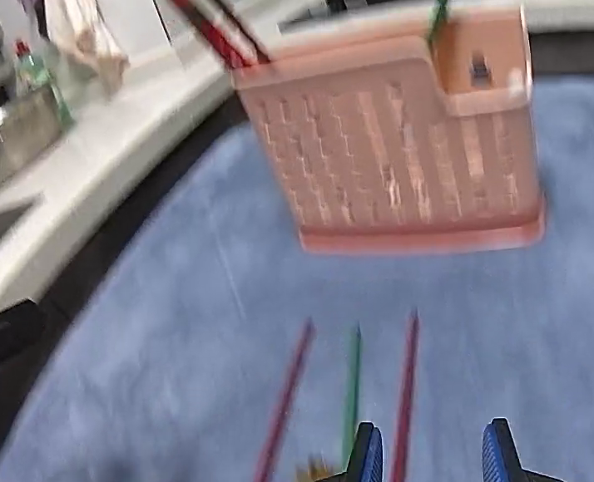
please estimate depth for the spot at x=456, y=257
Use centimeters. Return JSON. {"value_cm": 33.7}
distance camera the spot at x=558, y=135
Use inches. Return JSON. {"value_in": 16.2}
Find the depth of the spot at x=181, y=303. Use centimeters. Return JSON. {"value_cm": 42.1}
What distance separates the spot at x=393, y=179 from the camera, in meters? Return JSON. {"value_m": 0.335}
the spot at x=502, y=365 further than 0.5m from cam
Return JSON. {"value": false}
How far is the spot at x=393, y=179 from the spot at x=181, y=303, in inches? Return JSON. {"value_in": 8.0}
